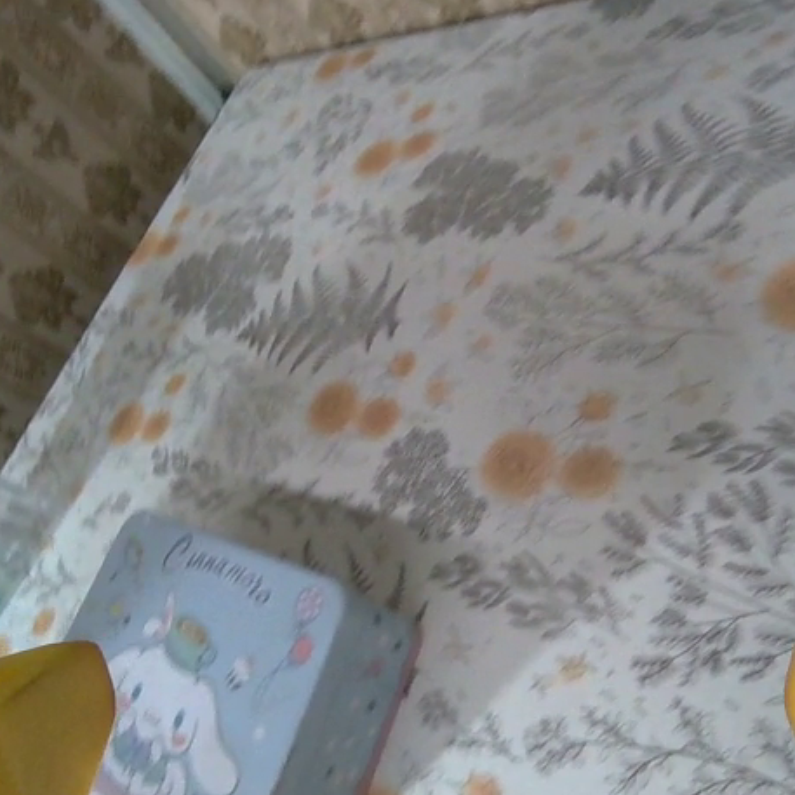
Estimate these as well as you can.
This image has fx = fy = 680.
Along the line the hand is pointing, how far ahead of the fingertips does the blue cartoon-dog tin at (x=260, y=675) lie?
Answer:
154 millimetres
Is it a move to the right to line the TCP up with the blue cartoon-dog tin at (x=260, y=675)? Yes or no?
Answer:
no
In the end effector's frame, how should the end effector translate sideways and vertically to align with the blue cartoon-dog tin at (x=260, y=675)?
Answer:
left by 81 millimetres / down by 160 millimetres
